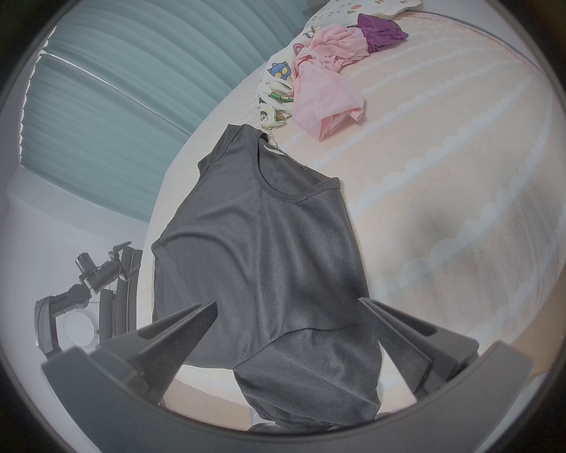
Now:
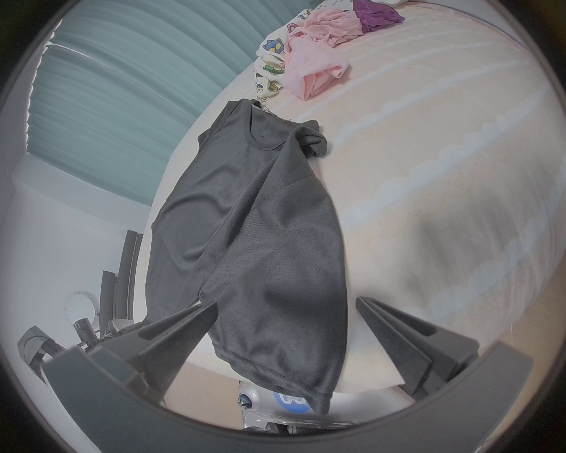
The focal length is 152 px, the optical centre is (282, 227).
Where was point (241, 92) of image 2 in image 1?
[240, 112]
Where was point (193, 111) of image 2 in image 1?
[188, 126]
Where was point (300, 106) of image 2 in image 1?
[314, 148]
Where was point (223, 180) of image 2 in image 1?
[235, 224]
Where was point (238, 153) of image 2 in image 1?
[249, 195]
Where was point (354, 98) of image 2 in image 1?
[375, 147]
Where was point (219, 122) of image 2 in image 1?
[220, 148]
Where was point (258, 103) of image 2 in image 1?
[265, 135]
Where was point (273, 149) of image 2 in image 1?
[292, 203]
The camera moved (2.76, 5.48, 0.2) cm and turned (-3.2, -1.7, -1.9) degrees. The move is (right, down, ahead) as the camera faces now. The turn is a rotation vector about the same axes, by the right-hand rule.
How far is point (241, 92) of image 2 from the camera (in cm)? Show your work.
Match in image 1: (240, 112)
Lens distortion: too large to triangulate
Estimated depth: about 41.3 cm
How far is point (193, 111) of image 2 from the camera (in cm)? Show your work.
Match in image 1: (188, 126)
Lens distortion: too large to triangulate
Estimated depth: about 114.0 cm
